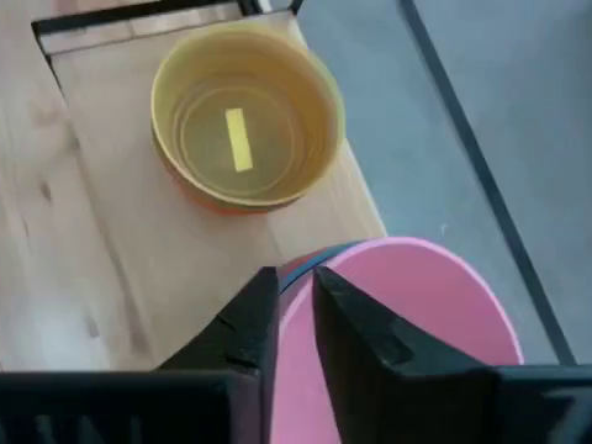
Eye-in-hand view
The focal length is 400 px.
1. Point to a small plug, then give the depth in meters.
I can't tell, because I don't see any small plug.
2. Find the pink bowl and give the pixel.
column 415, row 307
